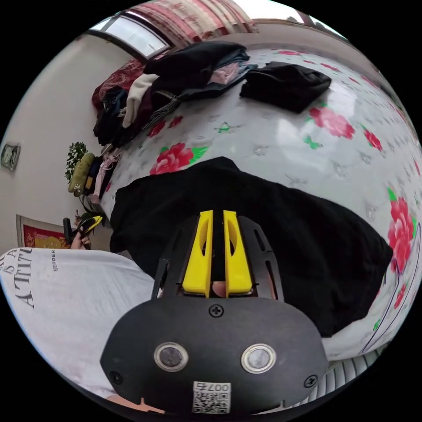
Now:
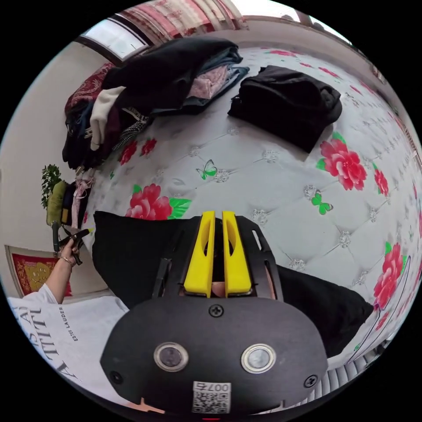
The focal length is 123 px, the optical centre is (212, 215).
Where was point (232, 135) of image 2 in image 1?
[243, 107]
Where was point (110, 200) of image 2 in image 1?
[137, 163]
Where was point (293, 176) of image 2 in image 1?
[287, 126]
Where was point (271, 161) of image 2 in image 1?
[270, 119]
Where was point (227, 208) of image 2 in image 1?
[237, 147]
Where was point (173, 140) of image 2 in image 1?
[197, 114]
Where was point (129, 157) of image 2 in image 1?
[158, 131]
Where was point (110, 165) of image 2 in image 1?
[139, 140]
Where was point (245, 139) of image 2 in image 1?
[251, 109]
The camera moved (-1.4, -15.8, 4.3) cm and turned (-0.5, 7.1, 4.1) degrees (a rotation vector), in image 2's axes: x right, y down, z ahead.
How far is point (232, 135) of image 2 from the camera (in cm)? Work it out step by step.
In image 1: (243, 107)
Lens distortion: too large to triangulate
Depth ≈ 25.7 cm
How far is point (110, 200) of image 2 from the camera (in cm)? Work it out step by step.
In image 1: (137, 163)
Lens distortion: too large to triangulate
Depth ≈ 40.6 cm
